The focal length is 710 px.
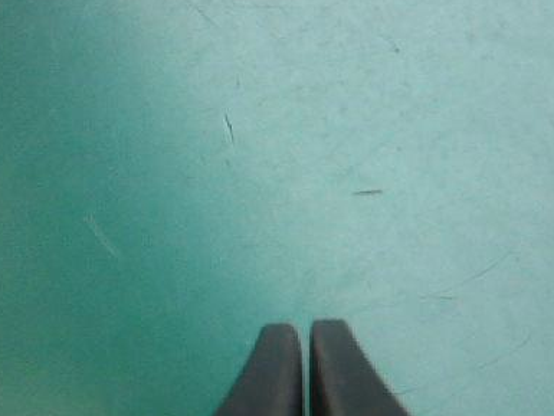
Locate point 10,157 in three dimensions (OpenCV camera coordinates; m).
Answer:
(-0.088, -0.017, 0.239)

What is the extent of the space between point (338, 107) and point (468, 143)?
44 millimetres

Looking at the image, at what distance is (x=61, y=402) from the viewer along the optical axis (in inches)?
8.60

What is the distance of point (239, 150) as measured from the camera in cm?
23.3

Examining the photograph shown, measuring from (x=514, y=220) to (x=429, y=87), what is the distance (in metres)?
0.05

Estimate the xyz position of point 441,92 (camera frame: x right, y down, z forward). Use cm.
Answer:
(5.4, -3.8, 23.2)

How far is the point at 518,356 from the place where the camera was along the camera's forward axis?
0.21 metres

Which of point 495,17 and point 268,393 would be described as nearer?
point 268,393

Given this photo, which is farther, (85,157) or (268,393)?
(85,157)

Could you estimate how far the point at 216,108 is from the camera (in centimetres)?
23.7

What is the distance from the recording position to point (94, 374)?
0.22 metres

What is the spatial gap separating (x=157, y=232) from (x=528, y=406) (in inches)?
4.86

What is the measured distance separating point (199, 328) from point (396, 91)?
100mm

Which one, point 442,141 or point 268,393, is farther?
point 442,141

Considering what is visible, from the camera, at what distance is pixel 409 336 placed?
0.21 m

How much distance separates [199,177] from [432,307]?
8.4cm

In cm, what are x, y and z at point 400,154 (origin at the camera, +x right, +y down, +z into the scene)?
(4.0, -1.7, 22.8)

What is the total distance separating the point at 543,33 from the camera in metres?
0.23

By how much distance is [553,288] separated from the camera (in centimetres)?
21.4

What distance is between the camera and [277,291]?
221 mm
